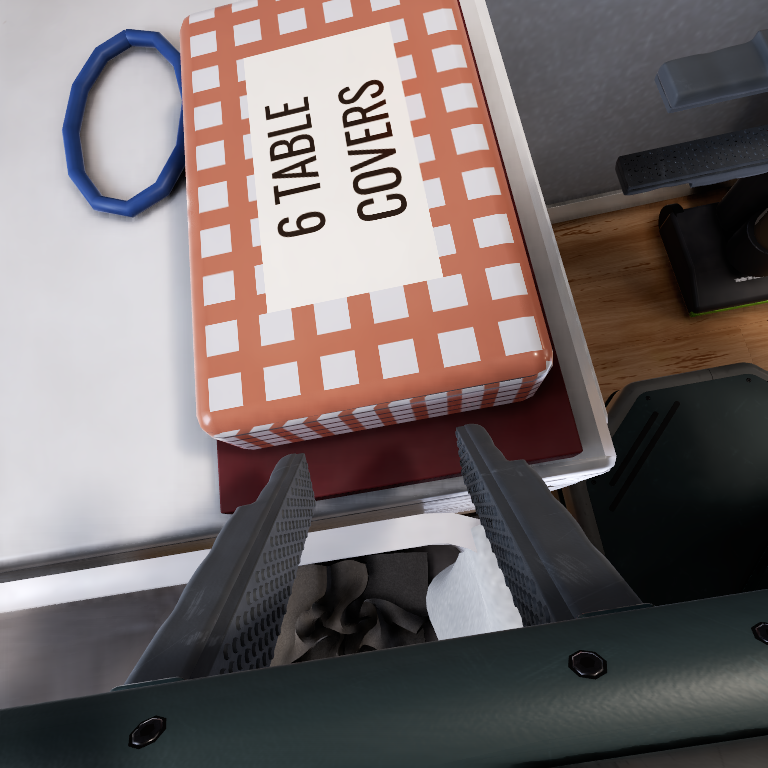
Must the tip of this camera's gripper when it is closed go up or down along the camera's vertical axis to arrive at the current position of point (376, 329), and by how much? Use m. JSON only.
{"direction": "up", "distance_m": 0.059}

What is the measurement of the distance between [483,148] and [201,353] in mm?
172

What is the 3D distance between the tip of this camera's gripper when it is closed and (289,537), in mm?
60

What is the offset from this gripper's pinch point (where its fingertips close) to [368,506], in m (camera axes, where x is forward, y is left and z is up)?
(0.084, 0.009, -0.038)

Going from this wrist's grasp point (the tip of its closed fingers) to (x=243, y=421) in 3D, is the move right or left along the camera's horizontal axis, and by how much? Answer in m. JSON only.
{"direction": "left", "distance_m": 0.065}

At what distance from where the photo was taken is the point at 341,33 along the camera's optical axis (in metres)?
0.277

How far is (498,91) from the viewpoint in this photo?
0.371m

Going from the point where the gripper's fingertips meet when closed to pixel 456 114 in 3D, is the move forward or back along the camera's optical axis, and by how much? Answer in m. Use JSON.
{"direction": "forward", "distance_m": 0.046}

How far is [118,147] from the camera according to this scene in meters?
0.385

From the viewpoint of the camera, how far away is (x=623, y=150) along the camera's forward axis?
1128 millimetres

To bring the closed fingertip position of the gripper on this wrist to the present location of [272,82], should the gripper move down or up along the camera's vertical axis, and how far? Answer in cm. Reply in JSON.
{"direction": "up", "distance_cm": 20.3}

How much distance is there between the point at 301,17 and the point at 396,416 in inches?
9.39

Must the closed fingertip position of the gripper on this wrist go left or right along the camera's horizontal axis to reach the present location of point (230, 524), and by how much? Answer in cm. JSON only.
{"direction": "left", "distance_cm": 4.6}

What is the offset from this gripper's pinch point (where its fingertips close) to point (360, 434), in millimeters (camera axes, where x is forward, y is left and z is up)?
(69, 13, 6)

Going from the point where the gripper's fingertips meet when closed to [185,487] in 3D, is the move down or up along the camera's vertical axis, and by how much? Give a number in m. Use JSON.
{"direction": "down", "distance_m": 0.029}

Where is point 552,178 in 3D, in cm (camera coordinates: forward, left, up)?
(118.5, -40.7, 49.7)

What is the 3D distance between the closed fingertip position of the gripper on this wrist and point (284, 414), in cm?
5.3

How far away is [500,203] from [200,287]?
15.3 cm

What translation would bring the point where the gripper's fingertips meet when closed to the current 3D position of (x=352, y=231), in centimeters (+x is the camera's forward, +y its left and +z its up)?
(3.5, 1.6, 10.9)

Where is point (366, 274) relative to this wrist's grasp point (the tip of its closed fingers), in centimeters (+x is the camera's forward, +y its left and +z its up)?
(2.8, 0.9, 8.7)
